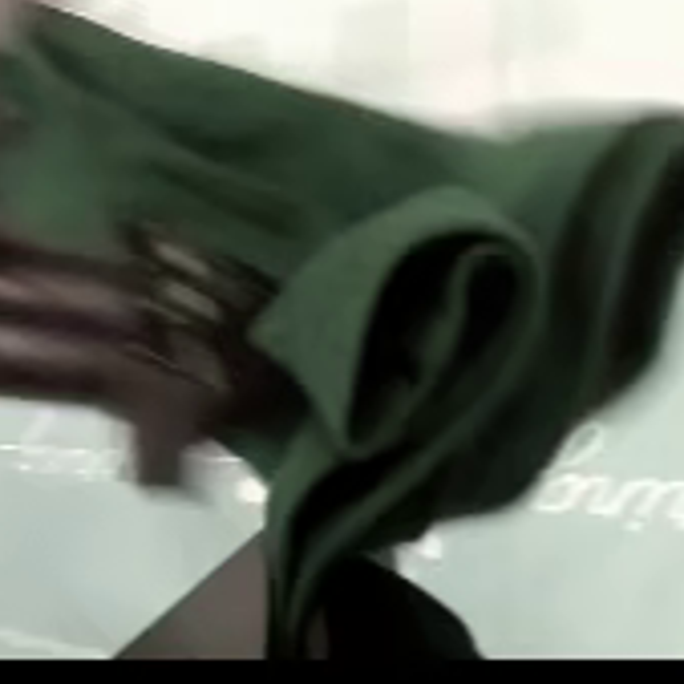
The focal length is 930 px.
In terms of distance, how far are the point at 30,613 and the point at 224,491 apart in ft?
0.544

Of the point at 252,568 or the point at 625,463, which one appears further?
the point at 625,463

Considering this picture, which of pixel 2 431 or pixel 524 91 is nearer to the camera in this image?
pixel 524 91

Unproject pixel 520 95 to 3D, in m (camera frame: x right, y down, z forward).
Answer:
(0.074, -0.103, 0.397)

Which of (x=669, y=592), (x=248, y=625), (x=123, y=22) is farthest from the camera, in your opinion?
(x=123, y=22)

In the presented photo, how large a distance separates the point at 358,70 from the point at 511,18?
0.241 ft

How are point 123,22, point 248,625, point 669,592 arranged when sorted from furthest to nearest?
point 123,22
point 669,592
point 248,625

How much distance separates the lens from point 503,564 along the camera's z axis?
39.4cm

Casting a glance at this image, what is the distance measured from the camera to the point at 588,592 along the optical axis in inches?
14.81

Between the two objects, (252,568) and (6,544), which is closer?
(252,568)

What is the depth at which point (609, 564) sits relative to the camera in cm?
37.3

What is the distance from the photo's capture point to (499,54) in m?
0.401

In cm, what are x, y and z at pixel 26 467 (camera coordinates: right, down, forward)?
(-18.7, 7.5, 53.9)

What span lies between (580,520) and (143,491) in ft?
0.767

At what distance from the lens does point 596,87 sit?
0.381 metres

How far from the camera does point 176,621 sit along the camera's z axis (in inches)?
5.53

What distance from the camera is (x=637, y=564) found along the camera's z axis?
368mm

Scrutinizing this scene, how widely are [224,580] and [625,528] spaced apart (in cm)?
25.2

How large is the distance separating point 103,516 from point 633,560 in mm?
283

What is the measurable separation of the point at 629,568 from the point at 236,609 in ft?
0.860

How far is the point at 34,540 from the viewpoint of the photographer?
534 millimetres

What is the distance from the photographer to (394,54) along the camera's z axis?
426mm

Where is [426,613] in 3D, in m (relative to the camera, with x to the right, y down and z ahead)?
(0.014, 0.043, 0.148)
